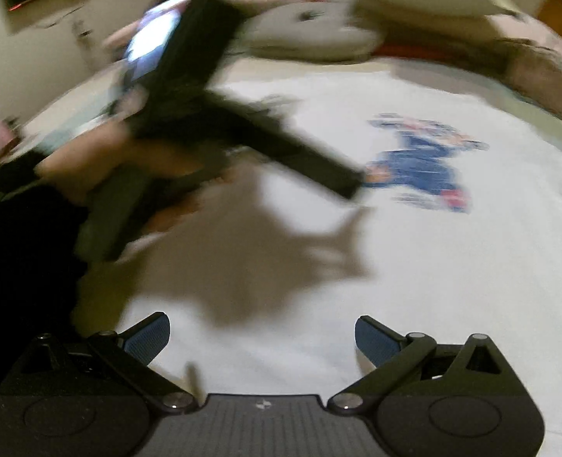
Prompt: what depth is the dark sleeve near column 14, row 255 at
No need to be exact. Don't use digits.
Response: thirteen centimetres

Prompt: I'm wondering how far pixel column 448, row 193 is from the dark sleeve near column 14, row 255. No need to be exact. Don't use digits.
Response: thirty-six centimetres

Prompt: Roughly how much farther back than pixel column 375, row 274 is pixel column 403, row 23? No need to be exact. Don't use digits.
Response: thirty-eight centimetres

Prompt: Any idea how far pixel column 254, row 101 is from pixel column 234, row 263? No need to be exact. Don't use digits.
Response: twenty-eight centimetres

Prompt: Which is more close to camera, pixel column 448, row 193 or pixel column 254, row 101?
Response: pixel column 448, row 193

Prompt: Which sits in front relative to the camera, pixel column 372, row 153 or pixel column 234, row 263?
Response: pixel column 234, row 263

